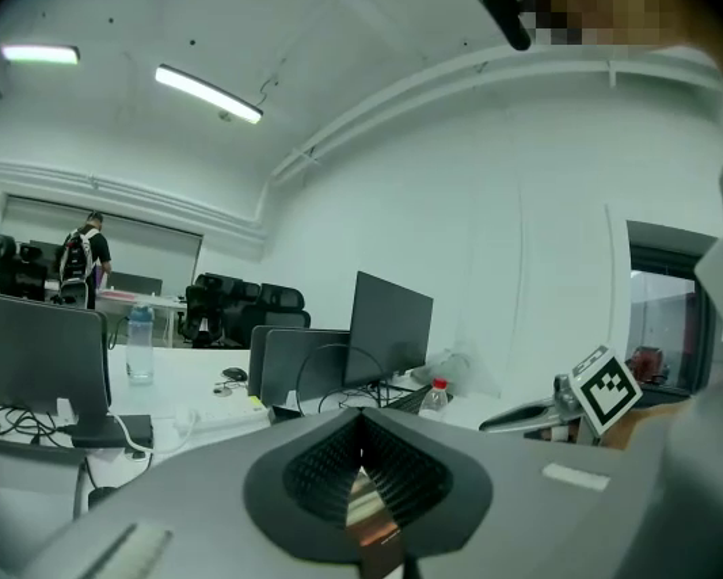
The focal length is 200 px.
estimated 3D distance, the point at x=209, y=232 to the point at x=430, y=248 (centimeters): 327
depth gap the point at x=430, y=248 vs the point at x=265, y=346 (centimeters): 88
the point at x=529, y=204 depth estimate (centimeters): 99
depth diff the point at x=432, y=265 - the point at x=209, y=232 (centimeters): -141
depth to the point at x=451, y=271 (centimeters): 127
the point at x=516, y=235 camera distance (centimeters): 103
